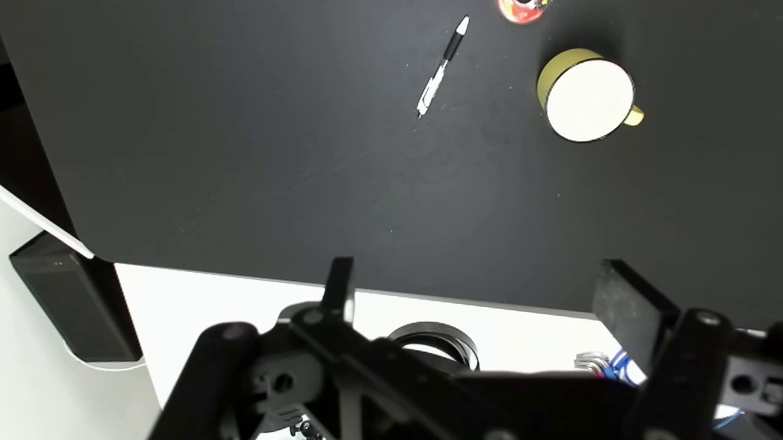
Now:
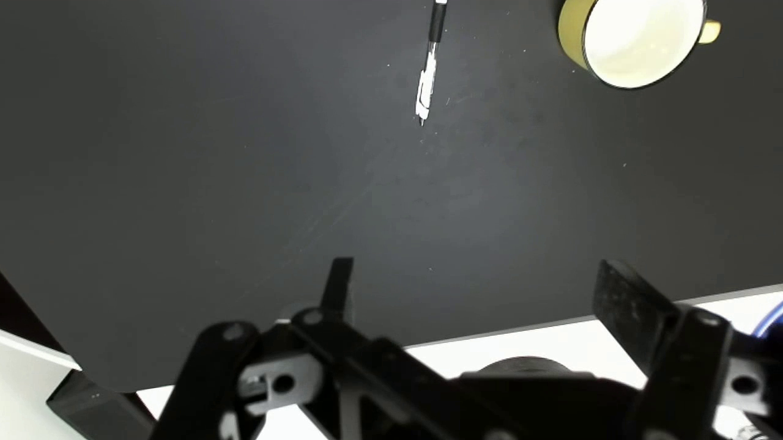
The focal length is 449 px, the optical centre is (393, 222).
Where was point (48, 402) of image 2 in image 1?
[11, 256]
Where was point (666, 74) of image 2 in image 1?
[598, 137]
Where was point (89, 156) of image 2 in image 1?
[147, 58]
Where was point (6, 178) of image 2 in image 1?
[70, 54]
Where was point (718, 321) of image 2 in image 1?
on the gripper
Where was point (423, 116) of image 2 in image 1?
[422, 112]
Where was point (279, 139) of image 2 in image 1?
[306, 94]
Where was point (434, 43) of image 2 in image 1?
[446, 60]
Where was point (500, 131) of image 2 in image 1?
[475, 141]
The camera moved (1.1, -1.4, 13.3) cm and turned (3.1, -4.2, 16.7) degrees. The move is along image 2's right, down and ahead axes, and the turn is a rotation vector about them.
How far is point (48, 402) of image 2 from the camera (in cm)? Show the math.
Match in image 1: (11, 256)
Lens distortion: small
Corrected for the turn = (11, 256) rotated by (-3.1, 4.2, -16.7) degrees = (88, 377)
Parallax in x = 88 − 48 = 40 px
Pixels from centre = 88 − 393 = -305 px
Depth = (focal length × move right − pixels from centre × move ahead) ÷ parallax = (449 × 1.1 − (-305) × 13.3) ÷ 40 = (493.9 − (-4056.5)) ÷ 40 = 4550.4 ÷ 40 = 113.8 cm
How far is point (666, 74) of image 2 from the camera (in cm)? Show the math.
Match in image 1: (598, 137)
Lens distortion: small
Corrected for the turn = (598, 137) rotated by (-3.1, 4.2, -16.7) degrees = (605, 98)
Parallax in x = 605 − 666 = -61 px
Pixels from centre = 605 − 393 = 212 px
Depth = (focal length × move right − pixels from centre × move ahead) ÷ parallax = (449 × 1.1 − 212 × 13.3) ÷ (-61) = (493.9 − 2819.6) ÷ (-61) = -2325.7 ÷ (-61) = 38.1 cm
